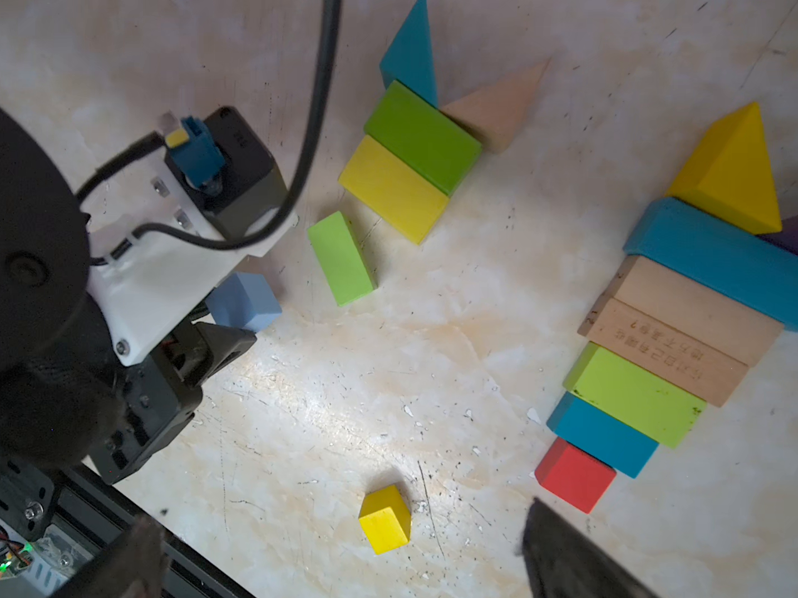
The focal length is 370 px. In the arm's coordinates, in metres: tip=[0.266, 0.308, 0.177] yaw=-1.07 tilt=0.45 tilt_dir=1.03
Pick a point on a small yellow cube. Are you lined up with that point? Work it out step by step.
Small yellow cube: pixel (384, 512)
Spot straight below the gripper: (403, 381)
Gap right in the image ~ -0.008 m
Gap up in the image ~ -0.075 m
Image right, in the arm's axes = (cos(yaw), sin(yaw)) = (cos(-1.07), sin(-1.07)) = (0.480, -0.877)
Image up, in the arm's axes = (-sin(yaw), cos(yaw)) = (0.877, 0.480)
Move = gap right * image right + gap up * image up = -0.008 * (0.480, -0.877) + (-0.075) * (0.877, 0.480) = (-0.070, -0.029) m
Target = tip + move = (0.266, 0.308) + (-0.070, -0.029) = (0.196, 0.279) m
Length of the move = sqrt((-0.070)**2 + (-0.029)**2) = 0.076 m
Lined up (within 0.02 m)? 0.076 >= 0.02, so no
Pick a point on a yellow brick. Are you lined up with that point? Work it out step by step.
Yellow brick: pixel (377, 177)
Spot straight below the gripper: (403, 381)
Gap right in the image ~ -0.014 m
Gap up in the image ~ 0.117 m
Image right, in the arm's axes = (cos(yaw), sin(yaw)) = (cos(-1.07), sin(-1.07)) = (0.480, -0.877)
Image up, in the arm's axes = (-sin(yaw), cos(yaw)) = (0.877, 0.480)
Move = gap right * image right + gap up * image up = -0.014 * (0.480, -0.877) + 0.117 * (0.877, 0.480) = (0.096, 0.068) m
Target = tip + move = (0.266, 0.308) + (0.096, 0.068) = (0.362, 0.376) m
Length of the move = sqrt(0.096**2 + 0.068**2) = 0.118 m
Lined up (within 0.02 m)? 0.118 >= 0.02, so no
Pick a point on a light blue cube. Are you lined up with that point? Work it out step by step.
Light blue cube: pixel (243, 304)
Spot straight below the gripper: (403, 381)
Gap right in the image ~ -0.097 m
Gap up in the image ~ 0.048 m
Image right, in the arm's axes = (cos(yaw), sin(yaw)) = (cos(-1.07), sin(-1.07)) = (0.480, -0.877)
Image up, in the arm's axes = (-sin(yaw), cos(yaw)) = (0.877, 0.480)
Move = gap right * image right + gap up * image up = -0.097 * (0.480, -0.877) + 0.048 * (0.877, 0.480) = (-0.004, 0.108) m
Target = tip + move = (0.266, 0.308) + (-0.004, 0.108) = (0.262, 0.416) m
Length of the move = sqrt((-0.004)**2 + 0.108**2) = 0.108 m
Lined up (within 0.02 m)? 0.108 >= 0.02, so no
